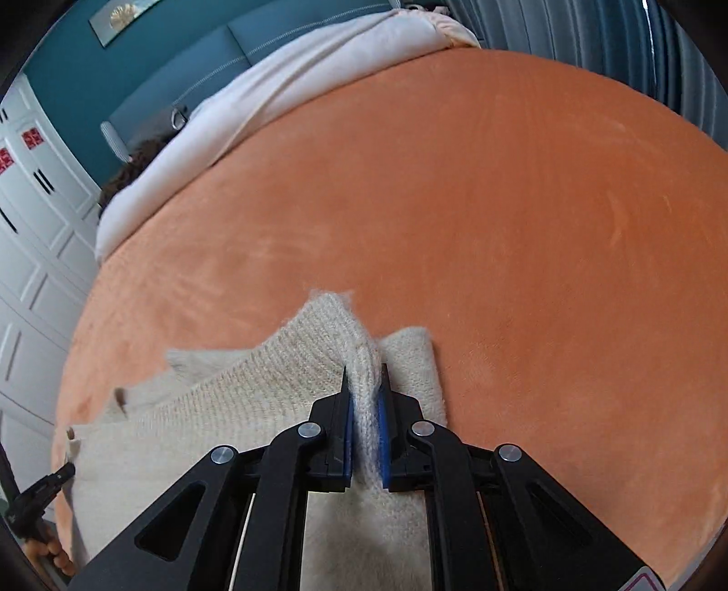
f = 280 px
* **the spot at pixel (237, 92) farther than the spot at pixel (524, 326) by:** 50 centimetres
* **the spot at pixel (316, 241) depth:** 25 centimetres
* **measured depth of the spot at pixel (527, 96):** 32 centimetres
